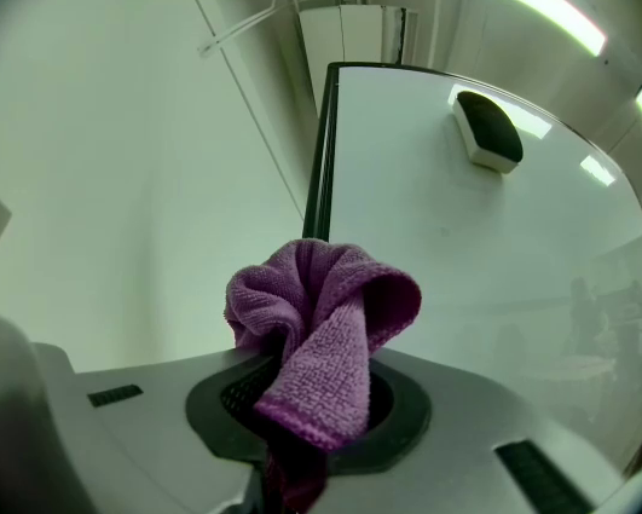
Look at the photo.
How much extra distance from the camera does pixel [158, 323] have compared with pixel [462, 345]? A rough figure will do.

Compared with pixel [462, 345], pixel [158, 323] is farther from the lens by 0.27 meters.

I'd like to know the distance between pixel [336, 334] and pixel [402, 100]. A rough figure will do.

The Euclidean distance from pixel [336, 334] to pixel [402, 100] measures 0.28 meters.

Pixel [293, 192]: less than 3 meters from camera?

yes

